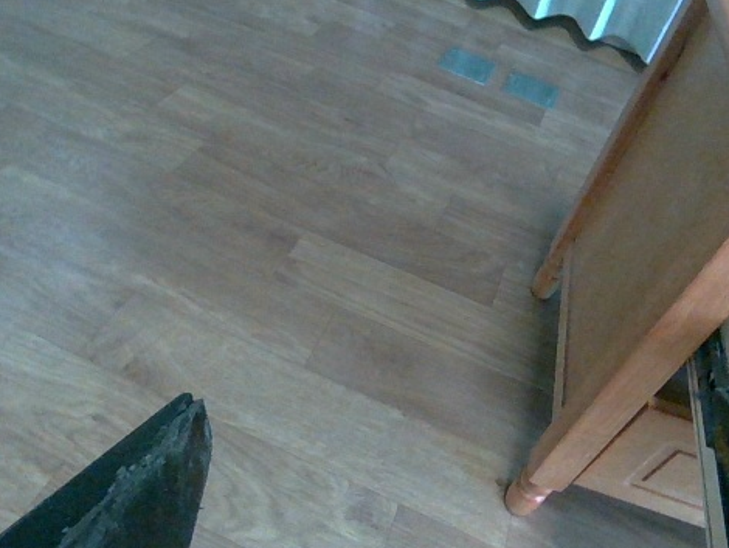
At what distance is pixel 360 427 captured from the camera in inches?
28.94

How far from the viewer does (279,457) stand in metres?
0.691

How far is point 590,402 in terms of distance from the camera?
517 millimetres

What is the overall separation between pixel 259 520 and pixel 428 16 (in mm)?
1401

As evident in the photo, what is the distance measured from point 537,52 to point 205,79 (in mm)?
899

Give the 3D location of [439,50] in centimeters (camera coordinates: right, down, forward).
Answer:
(18.3, -54.1, 150.8)

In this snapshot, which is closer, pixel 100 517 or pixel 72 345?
pixel 100 517

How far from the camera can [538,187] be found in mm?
1178

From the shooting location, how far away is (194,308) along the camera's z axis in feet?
2.683

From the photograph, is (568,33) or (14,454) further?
(568,33)

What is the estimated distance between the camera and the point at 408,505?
67.6 centimetres

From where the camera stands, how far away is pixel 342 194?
104.1 centimetres

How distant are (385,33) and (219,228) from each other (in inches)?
32.41

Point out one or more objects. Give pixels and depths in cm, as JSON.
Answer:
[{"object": "nightstand", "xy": [706, 224], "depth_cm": 40.0}]

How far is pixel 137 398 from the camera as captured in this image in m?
0.710

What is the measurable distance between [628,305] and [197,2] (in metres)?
1.253

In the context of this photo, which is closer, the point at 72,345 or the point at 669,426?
the point at 669,426

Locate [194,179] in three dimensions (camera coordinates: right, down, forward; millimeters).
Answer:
(-268, -149, 998)
